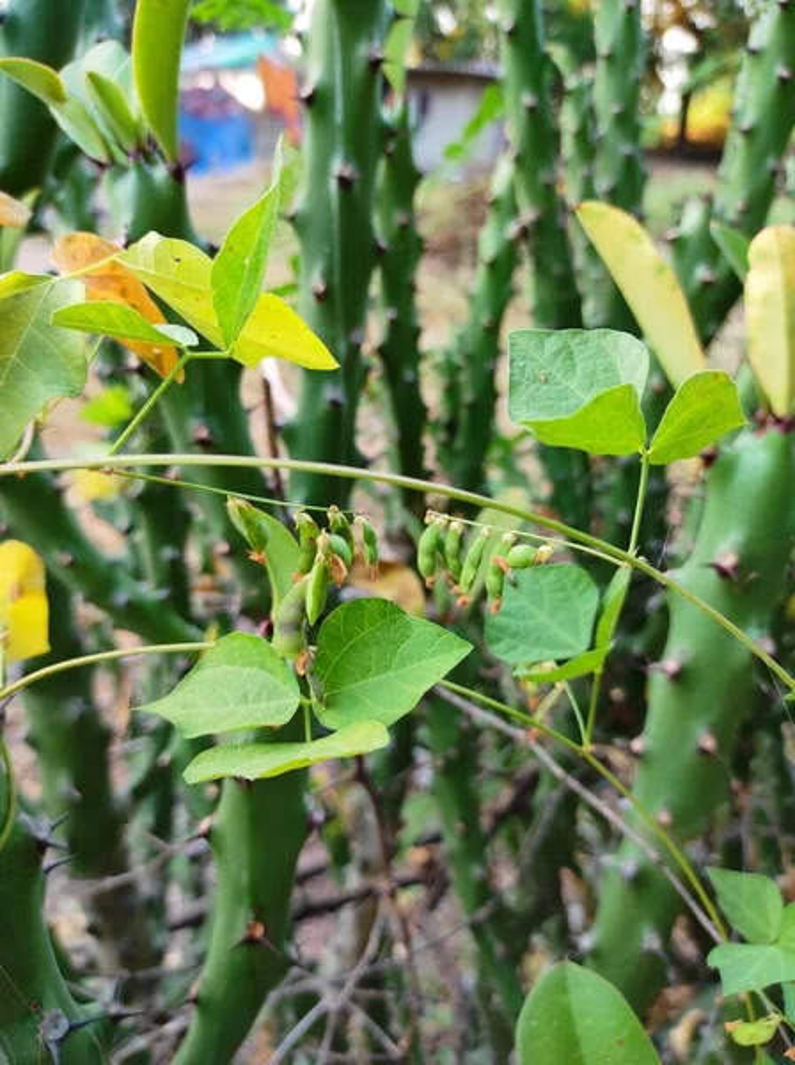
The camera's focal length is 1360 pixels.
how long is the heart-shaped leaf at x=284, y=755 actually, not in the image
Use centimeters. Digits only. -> 5.0
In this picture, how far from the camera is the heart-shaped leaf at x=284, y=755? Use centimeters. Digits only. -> 33.4
